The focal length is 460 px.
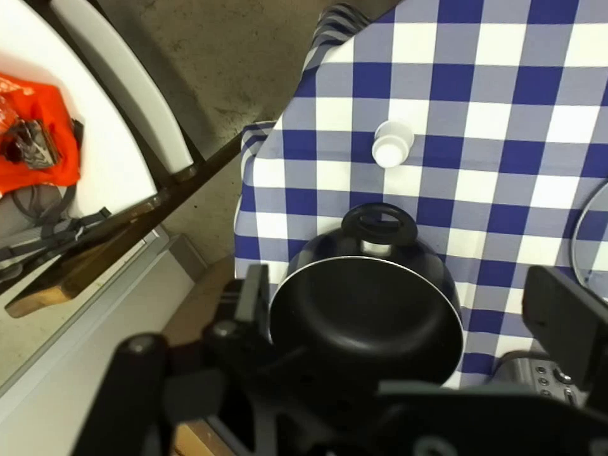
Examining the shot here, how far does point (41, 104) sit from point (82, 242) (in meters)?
0.287

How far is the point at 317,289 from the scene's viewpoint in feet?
2.276

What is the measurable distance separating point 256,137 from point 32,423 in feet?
2.826

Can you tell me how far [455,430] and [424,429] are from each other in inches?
0.44

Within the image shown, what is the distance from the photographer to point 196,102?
1.407m

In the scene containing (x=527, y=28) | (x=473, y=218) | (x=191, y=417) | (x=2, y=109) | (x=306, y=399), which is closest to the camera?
(x=306, y=399)

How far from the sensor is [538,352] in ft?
2.165

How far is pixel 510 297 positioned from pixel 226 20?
1.045 meters

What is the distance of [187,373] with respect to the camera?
11.1cm

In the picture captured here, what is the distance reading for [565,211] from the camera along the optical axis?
1.827ft

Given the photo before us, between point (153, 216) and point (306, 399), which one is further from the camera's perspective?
point (153, 216)

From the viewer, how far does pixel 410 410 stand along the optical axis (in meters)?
0.088

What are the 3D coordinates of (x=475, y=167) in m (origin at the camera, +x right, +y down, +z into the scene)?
(0.207, -0.073, 0.560)

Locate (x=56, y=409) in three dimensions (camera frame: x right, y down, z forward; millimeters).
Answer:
(-591, 434, 1112)

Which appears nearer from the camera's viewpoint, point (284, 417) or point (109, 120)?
point (284, 417)

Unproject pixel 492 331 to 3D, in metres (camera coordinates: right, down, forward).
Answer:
(0.270, 0.149, 0.664)

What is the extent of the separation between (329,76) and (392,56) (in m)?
0.077

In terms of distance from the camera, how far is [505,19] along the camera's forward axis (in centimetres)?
48.0

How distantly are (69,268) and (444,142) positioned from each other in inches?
27.64

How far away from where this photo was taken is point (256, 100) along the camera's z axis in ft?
4.457

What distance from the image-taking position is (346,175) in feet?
1.982

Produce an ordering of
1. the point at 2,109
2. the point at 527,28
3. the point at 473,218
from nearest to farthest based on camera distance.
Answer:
the point at 527,28 < the point at 473,218 < the point at 2,109
